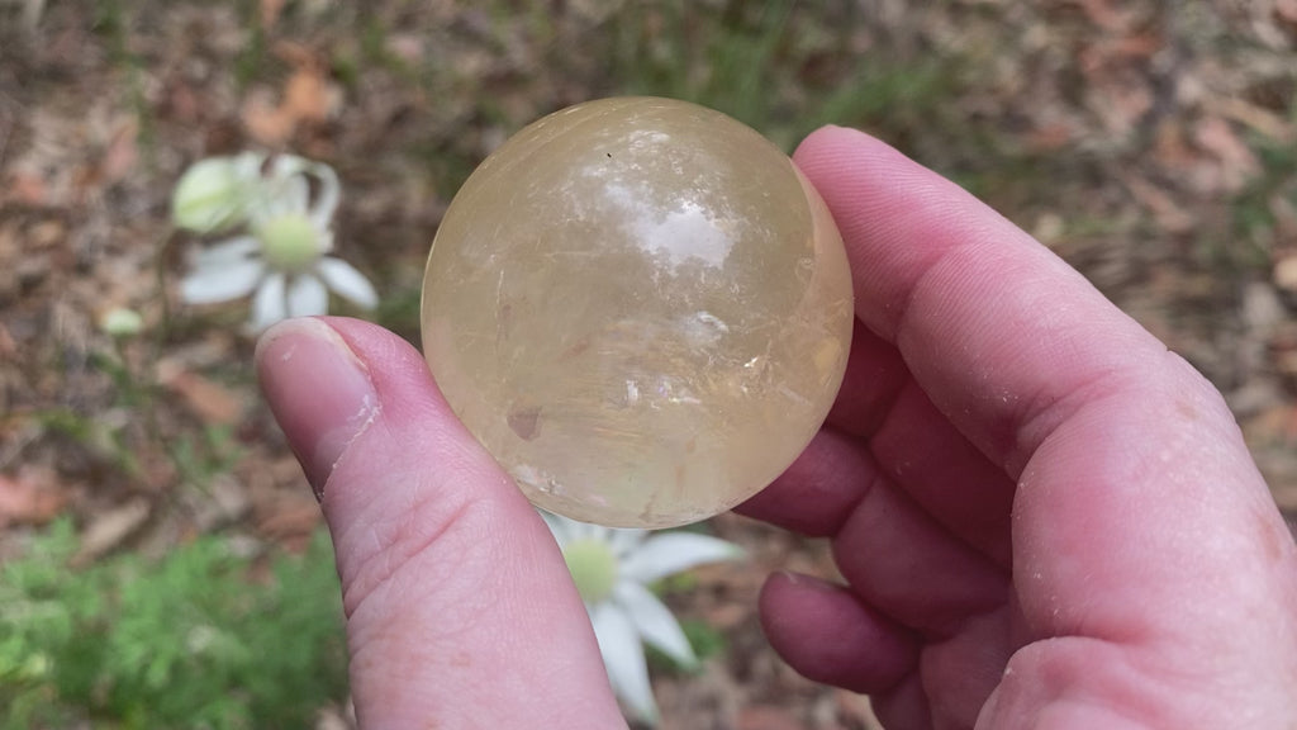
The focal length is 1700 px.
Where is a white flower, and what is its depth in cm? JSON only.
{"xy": [630, 595], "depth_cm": 30.5}
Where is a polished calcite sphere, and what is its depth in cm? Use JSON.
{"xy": [637, 312], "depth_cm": 21.4}
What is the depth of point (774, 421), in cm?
22.4
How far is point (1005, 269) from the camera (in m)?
0.25
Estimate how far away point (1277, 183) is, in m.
0.41
